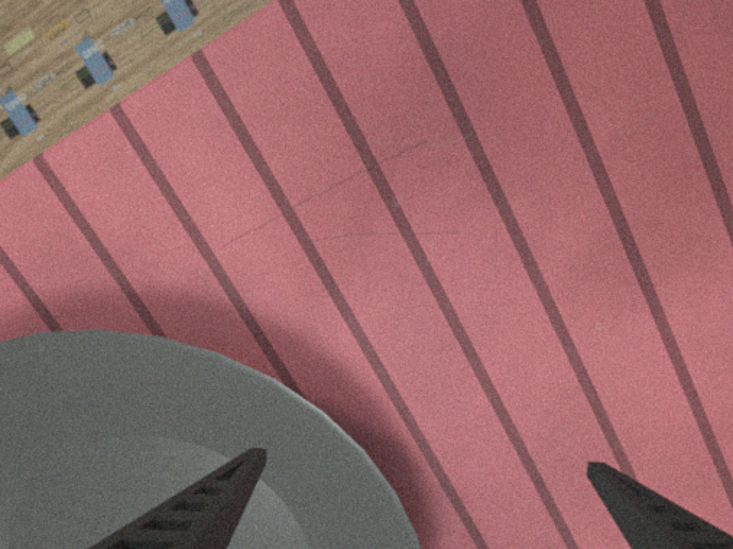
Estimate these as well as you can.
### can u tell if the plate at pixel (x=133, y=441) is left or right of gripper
Pretty sure it's left.

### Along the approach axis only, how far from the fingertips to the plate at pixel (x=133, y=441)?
Around 6.3 centimeters to go.

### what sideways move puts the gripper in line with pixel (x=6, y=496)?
17.9 centimeters left to line up with pixel (x=6, y=496).

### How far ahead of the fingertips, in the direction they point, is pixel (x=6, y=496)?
About 6.3 centimeters, forward only.

